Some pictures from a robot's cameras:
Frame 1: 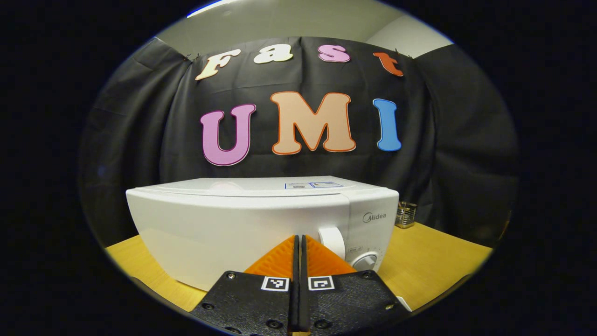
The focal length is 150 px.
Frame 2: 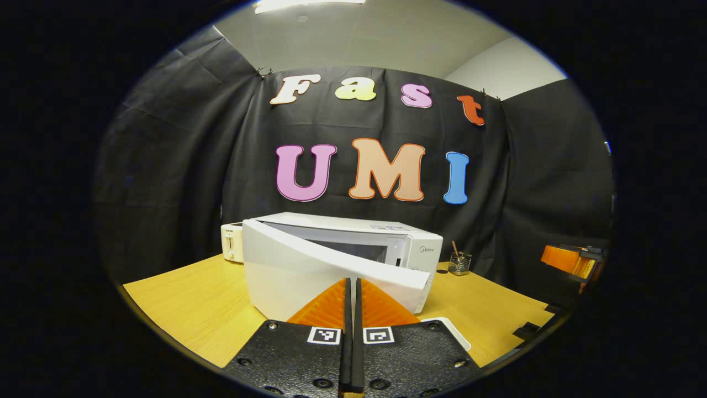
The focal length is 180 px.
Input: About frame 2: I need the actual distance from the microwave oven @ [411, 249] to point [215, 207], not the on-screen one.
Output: 89.1 centimetres
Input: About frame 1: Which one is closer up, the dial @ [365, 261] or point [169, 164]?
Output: The dial @ [365, 261]
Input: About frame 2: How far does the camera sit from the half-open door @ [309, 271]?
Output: 16.9 centimetres
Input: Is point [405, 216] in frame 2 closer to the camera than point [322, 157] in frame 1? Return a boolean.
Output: False
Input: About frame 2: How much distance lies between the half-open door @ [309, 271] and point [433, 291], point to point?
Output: 48.4 centimetres
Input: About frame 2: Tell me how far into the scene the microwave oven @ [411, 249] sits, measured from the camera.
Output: 30.7 centimetres
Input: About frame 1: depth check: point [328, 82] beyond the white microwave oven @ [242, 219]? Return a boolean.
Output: True
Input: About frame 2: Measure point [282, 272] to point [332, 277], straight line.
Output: 8.2 centimetres
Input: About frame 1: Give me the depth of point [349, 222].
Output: 14.6 centimetres
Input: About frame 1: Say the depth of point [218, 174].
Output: 61.2 centimetres
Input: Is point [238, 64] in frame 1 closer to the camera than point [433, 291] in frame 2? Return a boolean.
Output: False
